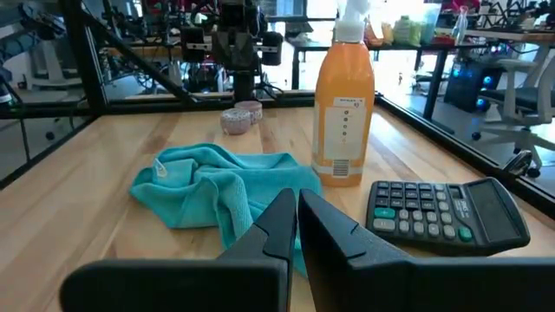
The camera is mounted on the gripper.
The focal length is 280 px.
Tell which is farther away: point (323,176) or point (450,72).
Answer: That's point (450,72).
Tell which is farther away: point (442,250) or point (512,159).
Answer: That's point (512,159).
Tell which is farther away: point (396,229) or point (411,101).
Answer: That's point (411,101).
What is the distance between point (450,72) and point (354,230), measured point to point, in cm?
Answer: That's roughly 395.8 centimetres.
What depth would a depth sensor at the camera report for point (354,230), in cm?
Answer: The camera is 7.1 centimetres from point (354,230).
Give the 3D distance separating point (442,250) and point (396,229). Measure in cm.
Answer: About 4.6 centimetres apart.
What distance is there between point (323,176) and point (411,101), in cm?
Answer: About 336.7 centimetres apart.
